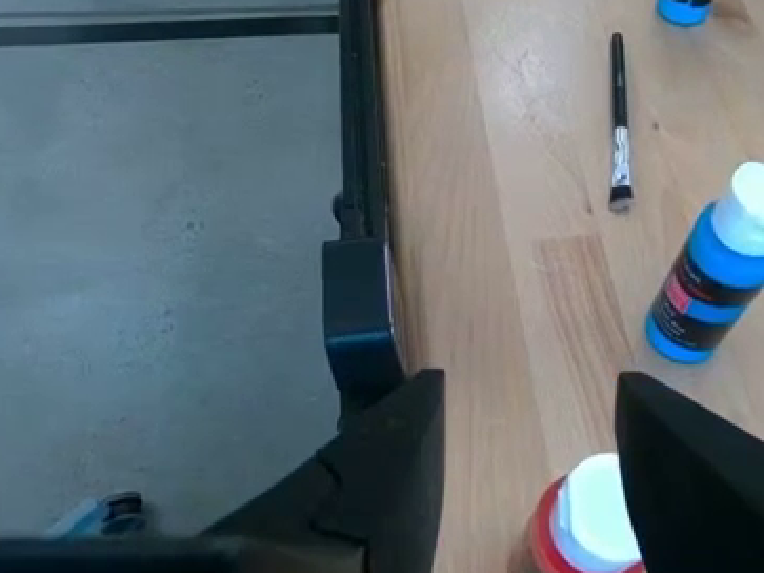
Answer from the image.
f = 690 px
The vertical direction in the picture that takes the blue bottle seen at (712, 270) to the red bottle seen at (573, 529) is down.
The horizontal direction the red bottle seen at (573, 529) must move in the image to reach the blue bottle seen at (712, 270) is right.
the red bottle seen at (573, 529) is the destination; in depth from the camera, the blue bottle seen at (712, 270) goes closer
